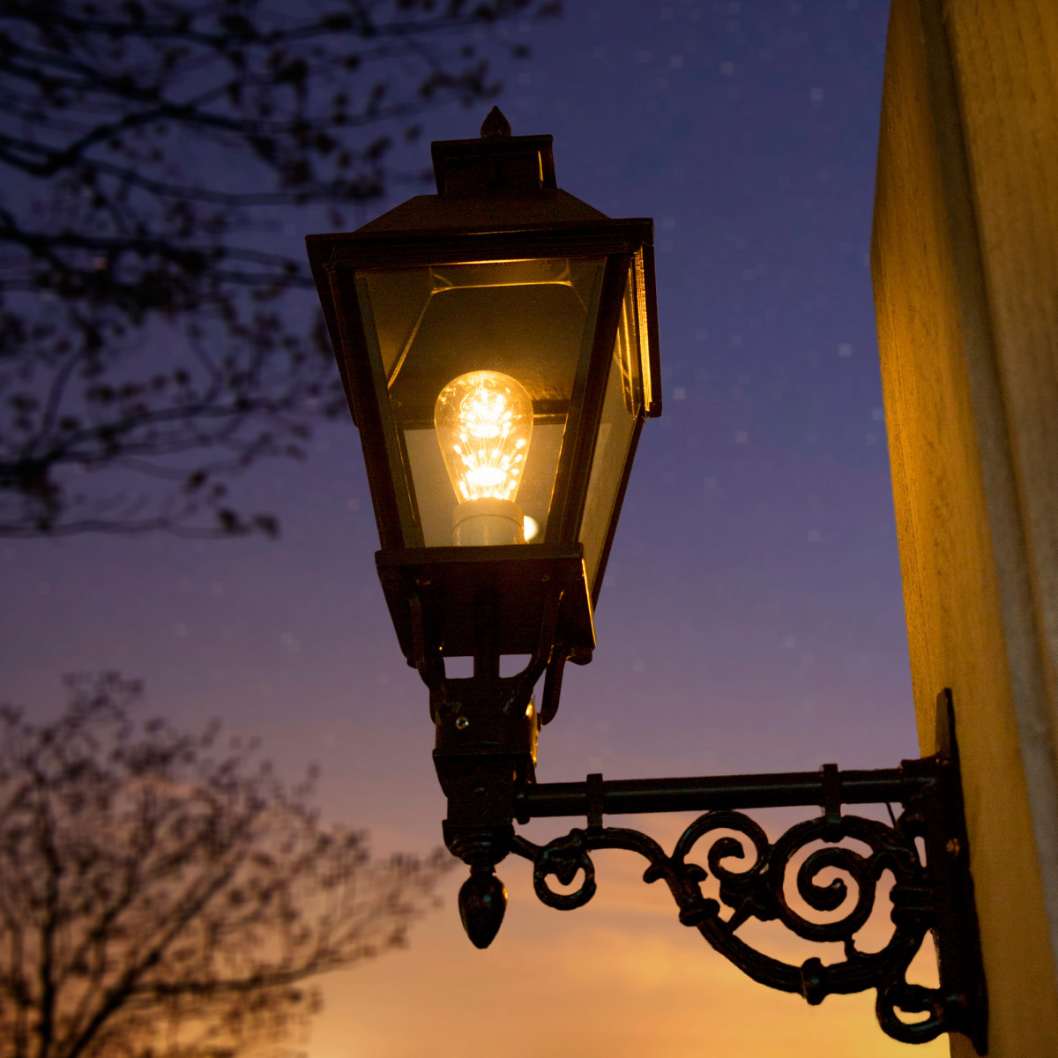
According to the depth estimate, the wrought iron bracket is 106.9 cm from the camera.
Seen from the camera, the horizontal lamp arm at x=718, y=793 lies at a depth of 108.4 cm.
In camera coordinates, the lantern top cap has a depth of 127.6 cm.
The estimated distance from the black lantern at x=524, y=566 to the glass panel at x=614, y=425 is 19.5 cm.
